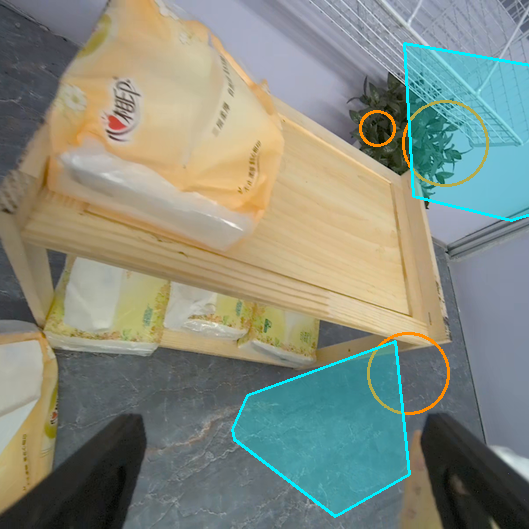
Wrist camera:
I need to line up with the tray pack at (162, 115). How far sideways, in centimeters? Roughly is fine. Left by 5cm.
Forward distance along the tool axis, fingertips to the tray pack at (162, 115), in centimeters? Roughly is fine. Approximately 9cm.
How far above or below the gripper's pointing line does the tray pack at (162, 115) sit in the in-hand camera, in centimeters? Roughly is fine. Up by 8cm.
